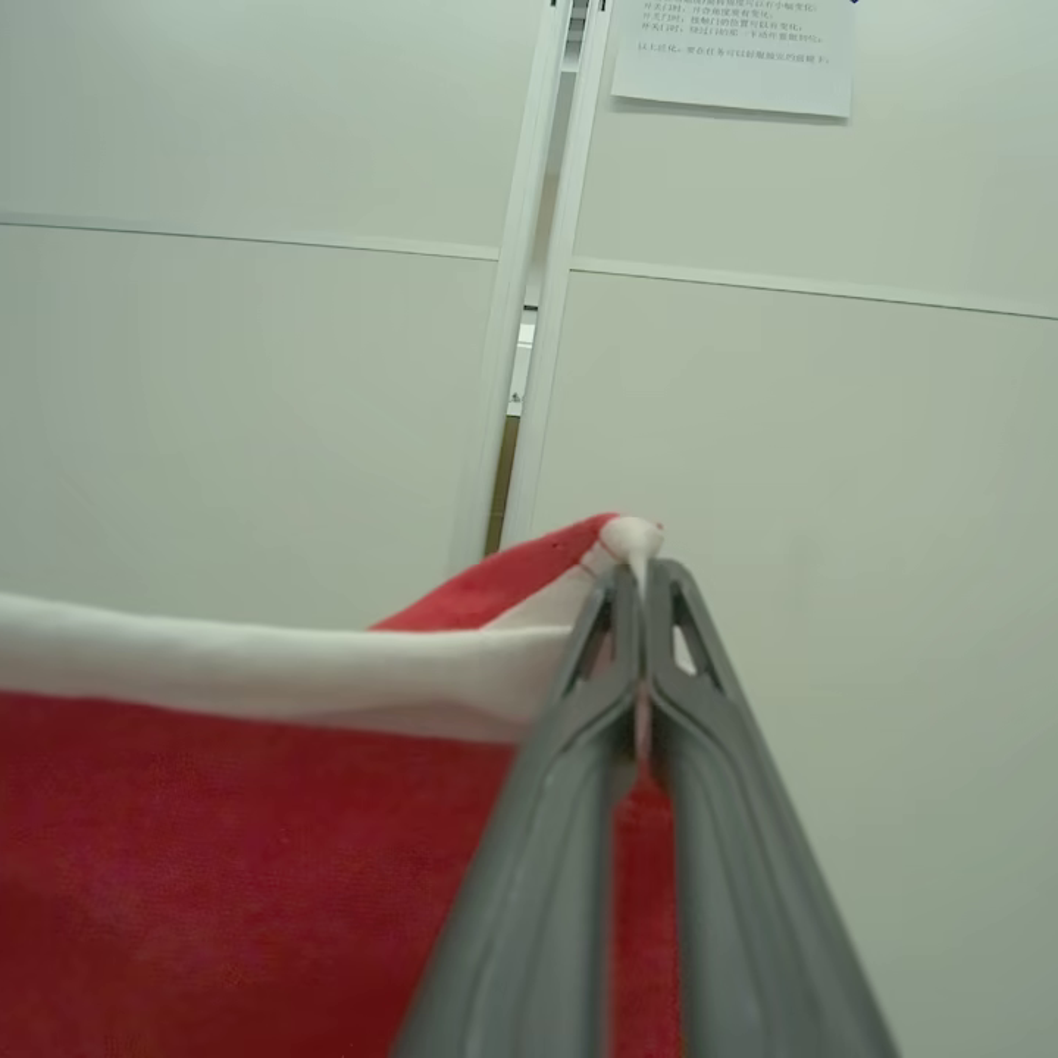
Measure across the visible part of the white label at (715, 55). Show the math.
Real size ≈ 32.2 cm
Endpoints: (619, 54), (852, 58)
Size in pixels = √((852 − 619)² + (58 − 54)²) = 233 px
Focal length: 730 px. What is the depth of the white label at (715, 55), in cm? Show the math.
Depth = focal length × real size / size in pixels = 730 × 32.2 / 233 = 100.9 cm
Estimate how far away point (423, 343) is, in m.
0.873
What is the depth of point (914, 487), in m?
0.844
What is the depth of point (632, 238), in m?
0.934
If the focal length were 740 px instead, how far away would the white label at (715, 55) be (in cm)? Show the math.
Depth = focal length × real size / size in pixels = 740 × 32.2 / 233 = 102.3 cm
